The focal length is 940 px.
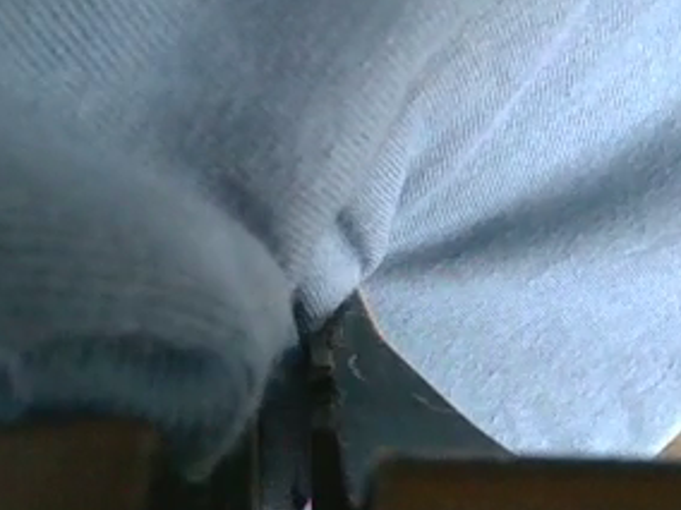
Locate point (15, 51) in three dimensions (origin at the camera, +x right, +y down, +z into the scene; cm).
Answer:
(-3.4, -2.1, 9.4)

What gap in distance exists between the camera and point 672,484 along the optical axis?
0.035 metres

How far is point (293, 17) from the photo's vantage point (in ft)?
0.355

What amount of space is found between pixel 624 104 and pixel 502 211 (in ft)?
0.086

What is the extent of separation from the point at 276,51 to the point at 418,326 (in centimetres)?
6.9

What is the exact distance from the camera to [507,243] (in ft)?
0.517

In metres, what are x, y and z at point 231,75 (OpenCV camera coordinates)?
(-0.013, -0.021, 0.107)

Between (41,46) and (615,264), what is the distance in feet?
0.363

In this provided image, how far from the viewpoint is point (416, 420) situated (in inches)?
3.34

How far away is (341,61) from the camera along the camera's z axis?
0.112 meters

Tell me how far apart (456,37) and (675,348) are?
0.323 feet

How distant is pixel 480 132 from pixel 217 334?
0.061 metres

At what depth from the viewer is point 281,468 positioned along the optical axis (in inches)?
4.37

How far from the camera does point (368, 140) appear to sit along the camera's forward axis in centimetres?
11.8

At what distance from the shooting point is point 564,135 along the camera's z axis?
14.8 centimetres

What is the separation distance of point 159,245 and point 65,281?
0.033 ft

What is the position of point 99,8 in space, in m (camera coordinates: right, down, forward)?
(-0.026, -0.026, 0.097)

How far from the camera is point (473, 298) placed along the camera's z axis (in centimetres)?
16.5
